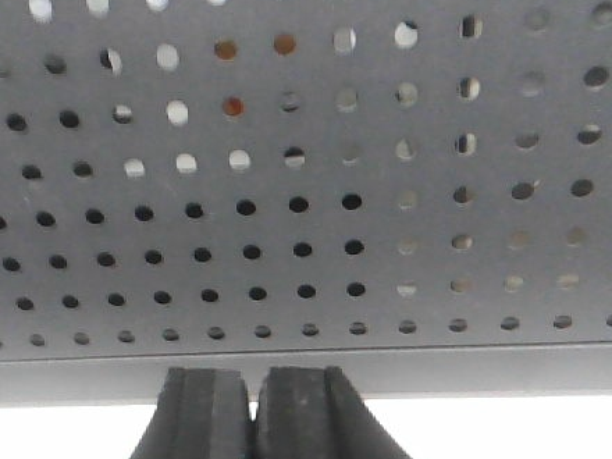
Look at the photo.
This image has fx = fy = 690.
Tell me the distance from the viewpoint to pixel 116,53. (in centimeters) 18.3 cm.
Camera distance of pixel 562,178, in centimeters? 19.8 cm.
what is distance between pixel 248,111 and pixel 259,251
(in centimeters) 4.7 cm.
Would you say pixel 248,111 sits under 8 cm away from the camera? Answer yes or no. No.
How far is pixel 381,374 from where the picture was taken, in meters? 0.234 m.
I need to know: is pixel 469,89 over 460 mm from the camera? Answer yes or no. No.
